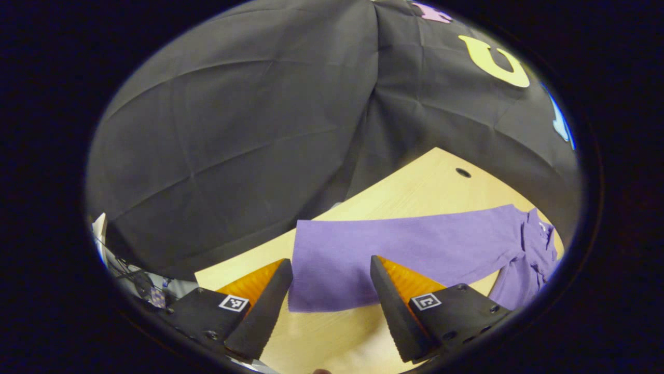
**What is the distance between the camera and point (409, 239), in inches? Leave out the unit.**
8

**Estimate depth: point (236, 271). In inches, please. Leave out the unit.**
6

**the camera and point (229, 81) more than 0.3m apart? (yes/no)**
Yes

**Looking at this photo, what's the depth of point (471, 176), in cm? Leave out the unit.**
38

